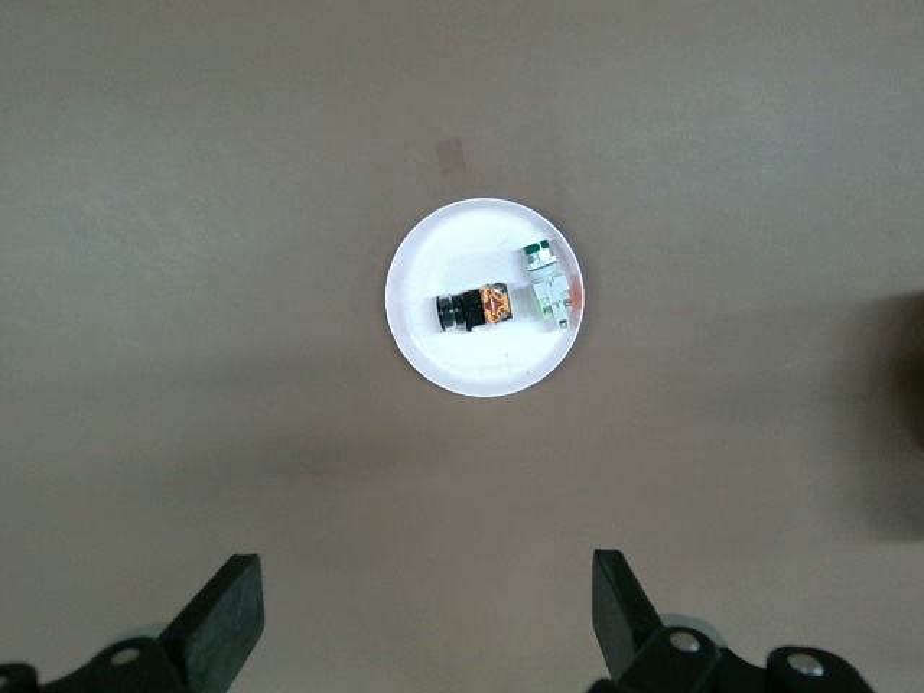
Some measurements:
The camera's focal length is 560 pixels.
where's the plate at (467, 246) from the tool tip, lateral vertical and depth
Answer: In gripper coordinates, the offset from the fingertips to the plate is 0.4 inches right, 5.1 inches up and 14.9 inches forward.
